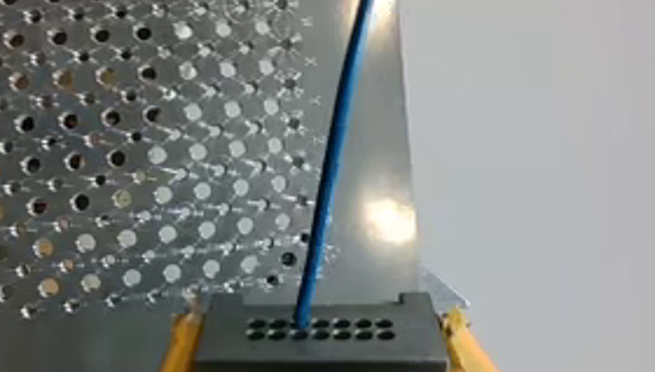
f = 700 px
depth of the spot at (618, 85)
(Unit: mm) 420
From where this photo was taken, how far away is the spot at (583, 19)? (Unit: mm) 412
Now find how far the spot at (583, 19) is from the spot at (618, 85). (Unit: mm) 44
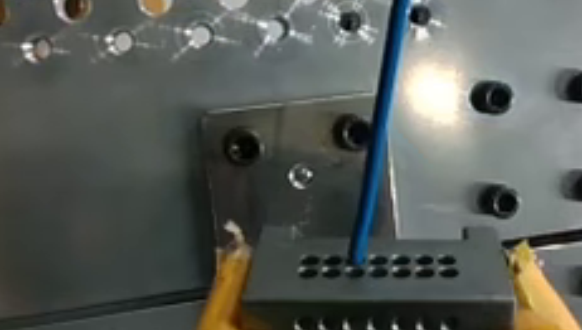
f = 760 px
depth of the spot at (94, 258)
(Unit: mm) 208
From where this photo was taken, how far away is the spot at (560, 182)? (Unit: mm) 221
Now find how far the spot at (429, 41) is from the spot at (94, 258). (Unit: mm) 109
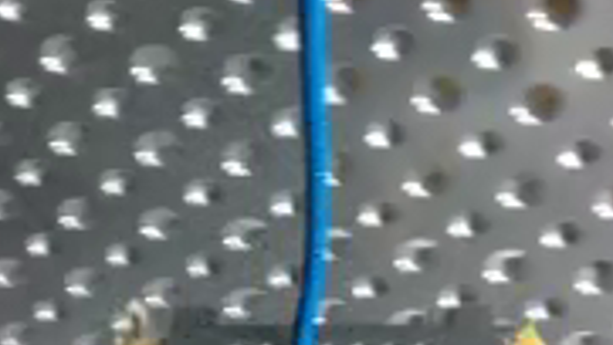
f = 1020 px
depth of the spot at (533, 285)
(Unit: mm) 229
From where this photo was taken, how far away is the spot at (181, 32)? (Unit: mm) 213
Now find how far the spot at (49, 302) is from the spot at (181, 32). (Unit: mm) 85
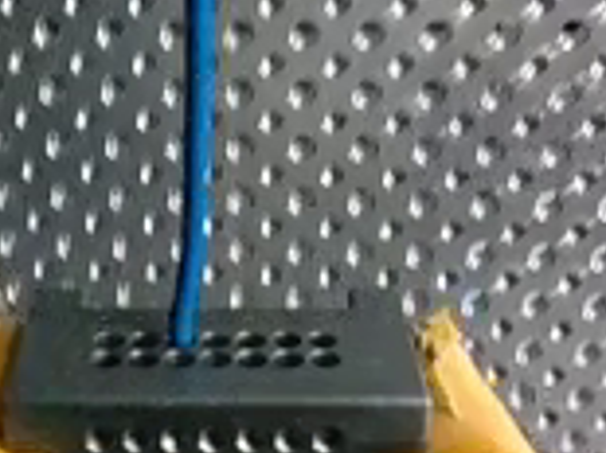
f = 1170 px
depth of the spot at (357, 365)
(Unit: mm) 119
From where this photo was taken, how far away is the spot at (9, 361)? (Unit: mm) 122
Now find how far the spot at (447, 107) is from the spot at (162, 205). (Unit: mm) 99
